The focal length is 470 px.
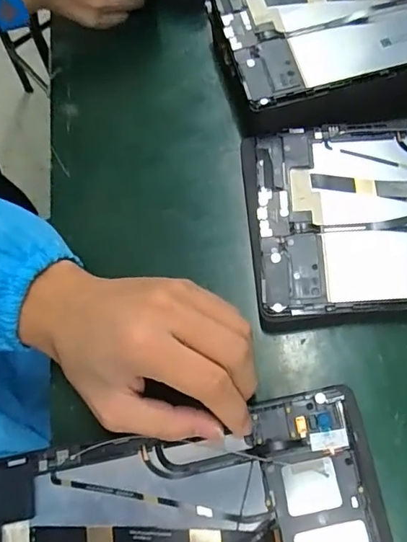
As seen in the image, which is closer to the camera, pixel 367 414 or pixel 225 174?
pixel 367 414

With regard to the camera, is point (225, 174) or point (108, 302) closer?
point (108, 302)

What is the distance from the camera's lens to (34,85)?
1.310 meters

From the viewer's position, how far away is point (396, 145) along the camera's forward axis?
13.86 inches

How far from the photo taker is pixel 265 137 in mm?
368

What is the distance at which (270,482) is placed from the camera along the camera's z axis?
285 mm

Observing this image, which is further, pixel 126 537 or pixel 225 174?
pixel 225 174

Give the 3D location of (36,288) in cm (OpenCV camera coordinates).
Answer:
(-10.4, 1.1, 32.2)

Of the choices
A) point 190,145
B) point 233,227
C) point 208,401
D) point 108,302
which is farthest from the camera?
point 190,145

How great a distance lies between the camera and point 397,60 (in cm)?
34.2

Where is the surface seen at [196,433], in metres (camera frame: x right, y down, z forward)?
(-0.002, 0.098, 0.289)

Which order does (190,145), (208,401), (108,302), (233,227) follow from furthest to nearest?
(190,145) → (233,227) → (108,302) → (208,401)

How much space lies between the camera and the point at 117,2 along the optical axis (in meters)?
0.427

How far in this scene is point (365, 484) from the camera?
0.905ft

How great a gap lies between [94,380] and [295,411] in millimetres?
124

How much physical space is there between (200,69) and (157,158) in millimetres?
93

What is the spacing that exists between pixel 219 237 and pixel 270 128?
3.69 inches

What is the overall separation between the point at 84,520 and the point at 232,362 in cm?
13.3

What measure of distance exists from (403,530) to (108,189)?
339 millimetres

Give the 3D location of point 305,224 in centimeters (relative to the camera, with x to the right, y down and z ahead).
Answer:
(7.6, -3.4, 33.8)

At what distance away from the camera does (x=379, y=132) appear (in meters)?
0.357

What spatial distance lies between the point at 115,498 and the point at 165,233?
19.1 centimetres

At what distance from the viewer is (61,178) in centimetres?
42.5
